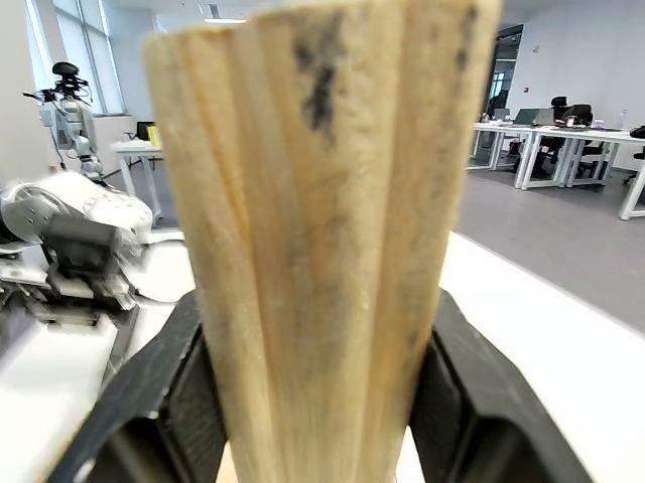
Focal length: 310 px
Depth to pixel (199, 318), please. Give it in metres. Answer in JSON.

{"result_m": 0.065}

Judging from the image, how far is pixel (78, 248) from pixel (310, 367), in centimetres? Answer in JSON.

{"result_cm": 24.2}

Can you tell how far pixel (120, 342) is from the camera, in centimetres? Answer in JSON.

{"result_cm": 32.9}

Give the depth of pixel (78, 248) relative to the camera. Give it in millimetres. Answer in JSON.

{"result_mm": 225}

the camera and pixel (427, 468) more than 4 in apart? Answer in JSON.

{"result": false}

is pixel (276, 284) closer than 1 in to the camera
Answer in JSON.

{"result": false}

